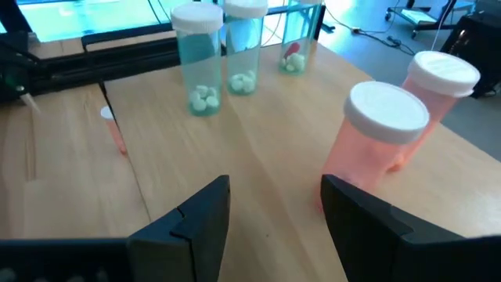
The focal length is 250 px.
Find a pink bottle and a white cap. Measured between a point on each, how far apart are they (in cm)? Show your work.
Pink bottle: pixel (442, 78), depth: about 10.2 cm
White cap: pixel (385, 112), depth: about 8.2 cm
Difference in the image plane: about 3.7 cm
Depth difference = 10.2 - 8.2 = 2.0 cm
Distance = sqrt(difference in the image plane^2 + depth difference^2) = sqrt(3.7^2 + 2.0^2) = 4.2 cm
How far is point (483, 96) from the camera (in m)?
2.132
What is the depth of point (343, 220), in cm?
8.4
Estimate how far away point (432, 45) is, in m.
2.729
